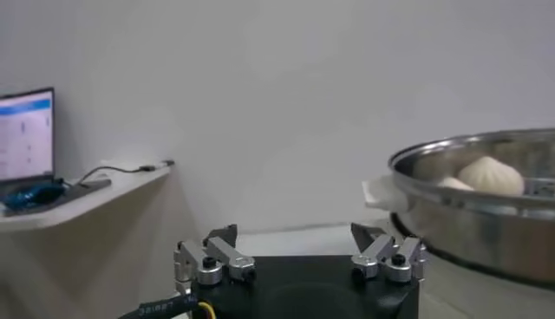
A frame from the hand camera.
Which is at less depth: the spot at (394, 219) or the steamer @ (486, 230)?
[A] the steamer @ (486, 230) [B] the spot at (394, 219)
[A]
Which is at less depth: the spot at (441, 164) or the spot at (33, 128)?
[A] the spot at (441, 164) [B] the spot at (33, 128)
[A]
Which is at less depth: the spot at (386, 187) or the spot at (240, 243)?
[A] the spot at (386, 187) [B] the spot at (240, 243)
[A]
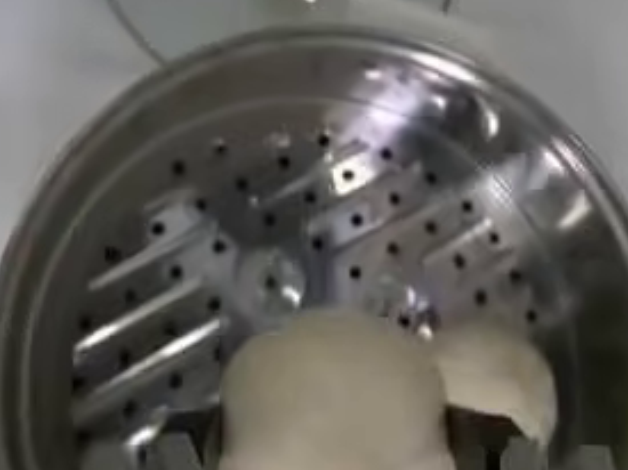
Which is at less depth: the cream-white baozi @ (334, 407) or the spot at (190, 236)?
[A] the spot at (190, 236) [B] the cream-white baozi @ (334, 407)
[B]
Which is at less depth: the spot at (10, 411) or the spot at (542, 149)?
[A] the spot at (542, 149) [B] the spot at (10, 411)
[B]
